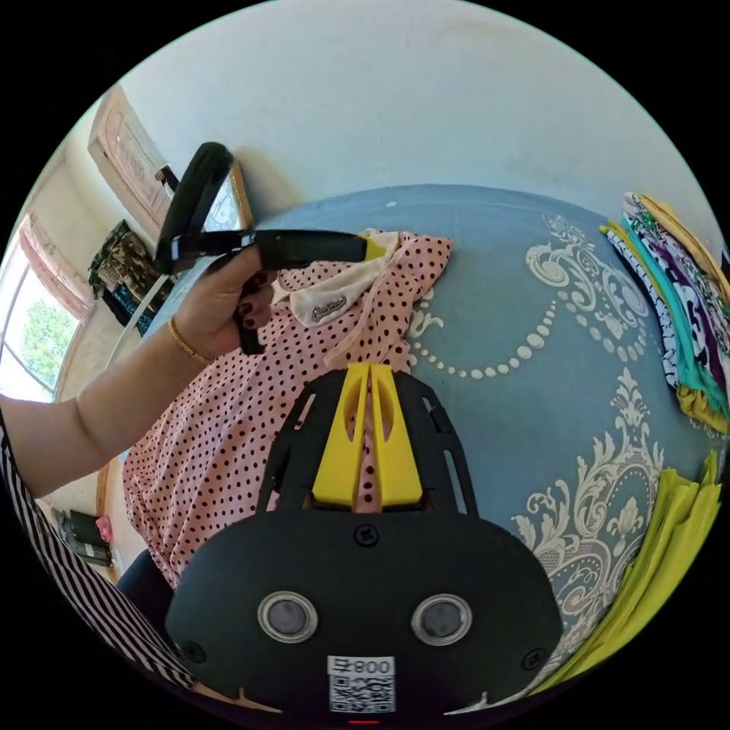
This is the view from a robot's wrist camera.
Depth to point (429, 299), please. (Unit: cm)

It's 26.8 centimeters away.

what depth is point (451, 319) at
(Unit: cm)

Approximately 24.5 centimeters.

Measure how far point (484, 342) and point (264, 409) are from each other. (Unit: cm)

27.5 centimeters or so.

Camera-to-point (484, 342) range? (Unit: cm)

I'd say 21.9 centimeters.

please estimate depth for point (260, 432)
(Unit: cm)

22.8 centimeters.

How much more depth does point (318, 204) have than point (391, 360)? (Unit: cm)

Close to 33.8 centimeters.

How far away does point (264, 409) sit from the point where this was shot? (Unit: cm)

Approximately 24.8 centimeters.

